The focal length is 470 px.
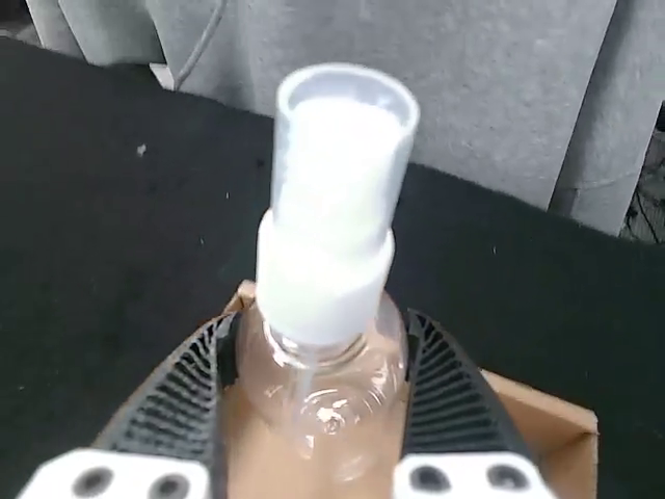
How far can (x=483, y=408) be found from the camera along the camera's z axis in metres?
0.090

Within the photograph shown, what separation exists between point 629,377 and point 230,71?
1.043 feet

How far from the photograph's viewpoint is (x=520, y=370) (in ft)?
0.777

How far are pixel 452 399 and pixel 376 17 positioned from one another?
25.4cm

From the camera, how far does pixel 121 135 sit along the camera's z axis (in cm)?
33.6

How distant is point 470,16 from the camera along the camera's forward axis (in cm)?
26.2

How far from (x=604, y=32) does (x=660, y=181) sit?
3.399ft

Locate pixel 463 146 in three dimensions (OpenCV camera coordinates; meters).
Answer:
(0.091, -0.065, 0.314)

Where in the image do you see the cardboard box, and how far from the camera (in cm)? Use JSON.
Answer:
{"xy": [532, 413], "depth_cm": 19.0}

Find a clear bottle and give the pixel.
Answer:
(333, 386)

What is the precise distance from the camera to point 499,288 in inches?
10.25

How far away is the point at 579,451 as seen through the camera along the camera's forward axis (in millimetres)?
183

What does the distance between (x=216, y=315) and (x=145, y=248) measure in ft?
0.216

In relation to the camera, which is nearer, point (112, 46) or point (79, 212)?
point (79, 212)

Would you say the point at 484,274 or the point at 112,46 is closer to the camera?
the point at 484,274

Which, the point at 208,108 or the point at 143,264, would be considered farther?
the point at 208,108

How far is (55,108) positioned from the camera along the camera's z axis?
354 mm

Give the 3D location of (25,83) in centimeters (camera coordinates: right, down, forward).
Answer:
(-23.7, -12.6, 37.2)

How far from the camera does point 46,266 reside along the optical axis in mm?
283
